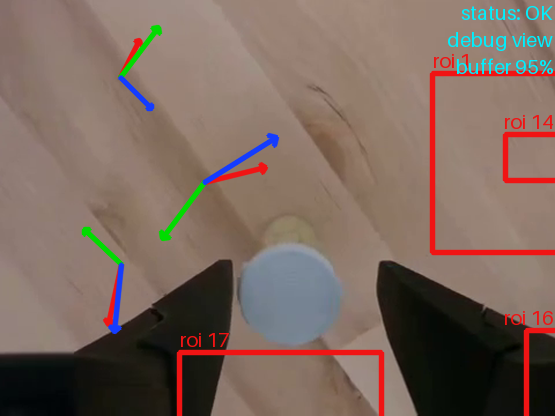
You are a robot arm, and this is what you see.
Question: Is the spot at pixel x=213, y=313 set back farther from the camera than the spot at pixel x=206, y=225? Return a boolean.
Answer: False

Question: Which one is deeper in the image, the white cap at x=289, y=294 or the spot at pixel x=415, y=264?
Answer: The spot at pixel x=415, y=264

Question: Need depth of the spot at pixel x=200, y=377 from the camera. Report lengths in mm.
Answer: 74 millimeters

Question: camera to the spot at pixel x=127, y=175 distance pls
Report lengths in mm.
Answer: 151 millimeters

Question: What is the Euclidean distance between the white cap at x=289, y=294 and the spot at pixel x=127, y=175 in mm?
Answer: 93 millimeters

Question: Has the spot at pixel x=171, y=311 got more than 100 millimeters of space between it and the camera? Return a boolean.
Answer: False

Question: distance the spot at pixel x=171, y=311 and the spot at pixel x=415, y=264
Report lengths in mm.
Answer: 111 millimeters

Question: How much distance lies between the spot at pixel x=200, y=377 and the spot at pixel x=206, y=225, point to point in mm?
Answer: 85 millimeters

